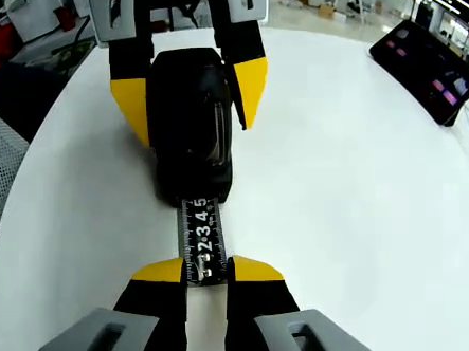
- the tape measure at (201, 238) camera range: 12.3 cm
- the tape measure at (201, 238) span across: 2.5 cm
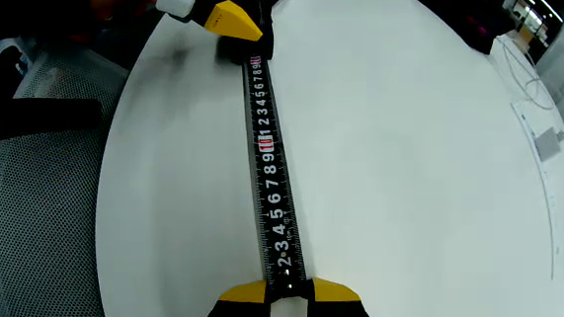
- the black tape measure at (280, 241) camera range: 11.5 cm
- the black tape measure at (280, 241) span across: 2.3 cm
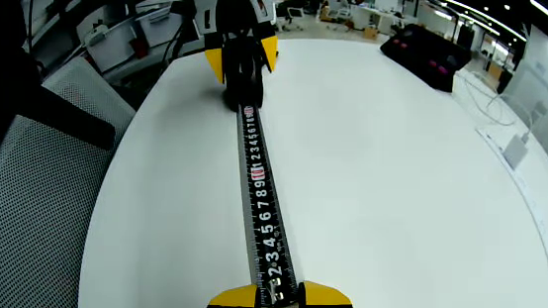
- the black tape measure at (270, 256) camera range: 13.0 cm
